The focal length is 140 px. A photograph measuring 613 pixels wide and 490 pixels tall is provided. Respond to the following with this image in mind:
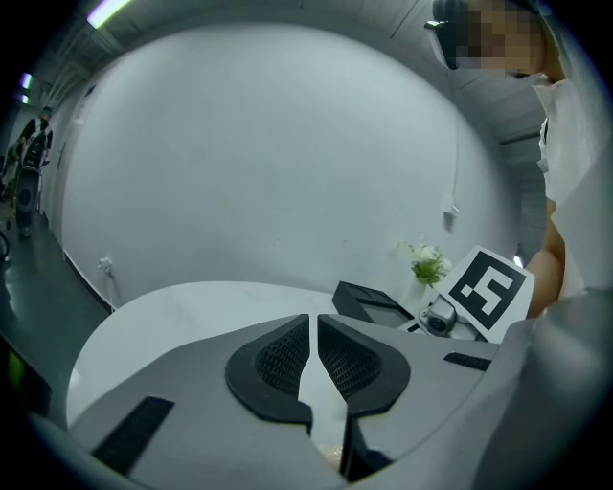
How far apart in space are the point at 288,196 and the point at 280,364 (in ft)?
1.606

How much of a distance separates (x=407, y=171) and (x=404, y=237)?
0.963 ft

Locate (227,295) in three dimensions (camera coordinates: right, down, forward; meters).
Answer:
(-0.201, 0.123, 0.319)

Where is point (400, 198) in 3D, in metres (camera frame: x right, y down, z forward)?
(0.387, -0.198, 0.538)

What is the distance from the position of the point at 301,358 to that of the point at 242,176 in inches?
21.47

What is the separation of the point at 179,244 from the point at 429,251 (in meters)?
0.913

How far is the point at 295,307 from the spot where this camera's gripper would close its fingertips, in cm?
30.3

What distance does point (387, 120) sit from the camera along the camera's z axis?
475mm

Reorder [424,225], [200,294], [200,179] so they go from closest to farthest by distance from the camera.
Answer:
[200,294] → [200,179] → [424,225]

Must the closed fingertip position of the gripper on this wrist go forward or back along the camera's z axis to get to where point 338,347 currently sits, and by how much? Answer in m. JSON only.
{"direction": "back", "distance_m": 0.034}

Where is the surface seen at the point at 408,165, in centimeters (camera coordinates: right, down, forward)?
(43.8, -35.5, 51.8)

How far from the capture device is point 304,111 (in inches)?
17.32

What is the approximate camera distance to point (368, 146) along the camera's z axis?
0.489 m

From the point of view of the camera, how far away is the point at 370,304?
39.8 cm

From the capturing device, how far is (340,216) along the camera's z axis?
1.715 ft

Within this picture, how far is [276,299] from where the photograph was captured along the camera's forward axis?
39.3cm

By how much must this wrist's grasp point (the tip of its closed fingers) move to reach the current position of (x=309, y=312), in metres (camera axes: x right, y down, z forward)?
(-0.006, 0.136, 0.275)

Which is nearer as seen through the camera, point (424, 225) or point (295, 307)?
point (295, 307)

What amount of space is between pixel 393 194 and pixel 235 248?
65.6 cm

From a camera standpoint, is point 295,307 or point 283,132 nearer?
point 295,307

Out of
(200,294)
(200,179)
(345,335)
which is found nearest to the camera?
(345,335)

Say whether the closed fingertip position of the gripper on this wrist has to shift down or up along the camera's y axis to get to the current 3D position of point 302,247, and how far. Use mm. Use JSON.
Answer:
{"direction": "up", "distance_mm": 46}

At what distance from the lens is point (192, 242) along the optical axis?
18.52 inches

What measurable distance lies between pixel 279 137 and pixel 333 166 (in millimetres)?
227

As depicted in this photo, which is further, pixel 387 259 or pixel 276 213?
pixel 387 259

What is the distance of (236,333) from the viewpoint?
0.069 m

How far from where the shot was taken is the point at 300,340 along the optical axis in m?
0.086
